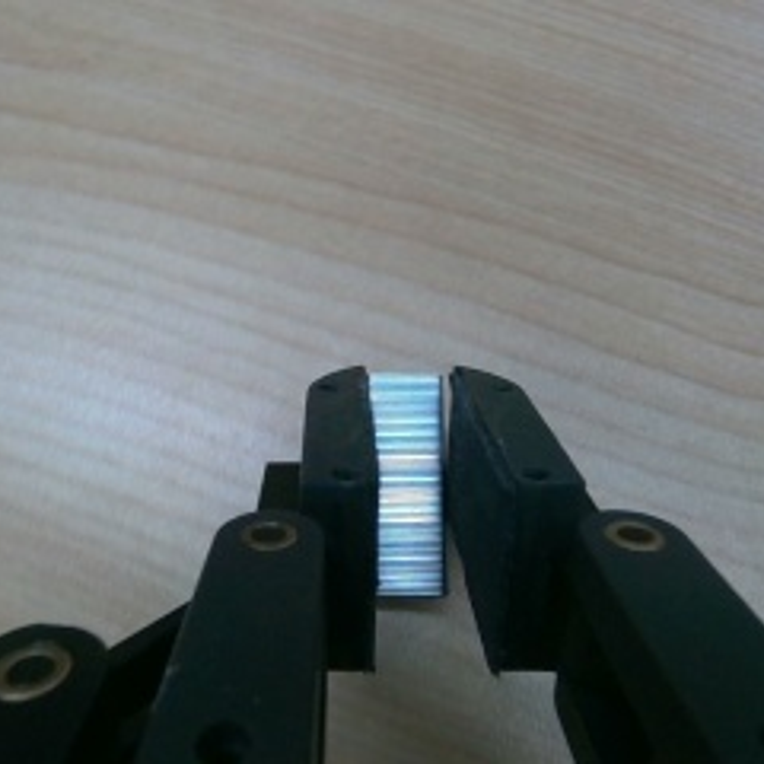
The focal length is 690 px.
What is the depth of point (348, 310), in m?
0.130
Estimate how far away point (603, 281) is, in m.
0.131
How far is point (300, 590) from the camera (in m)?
0.062
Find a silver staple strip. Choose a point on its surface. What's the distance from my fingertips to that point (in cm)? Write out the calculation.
Where the fingertips would meet: at (403, 422), depth ≈ 11.2 cm
Silver staple strip: at (402, 393), depth ≈ 10.2 cm
Ahead = object depth - fingertip depth = 10.2 - 11.2 = -1.0 cm
Right of the fingertips ≈ -0.1 cm
Down from the fingertips ≈ -0.5 cm
Distance = √(ahead² + right² + down²) = √((-1.0)² + (-0.1)² + (-0.5)²) = 1.1 cm
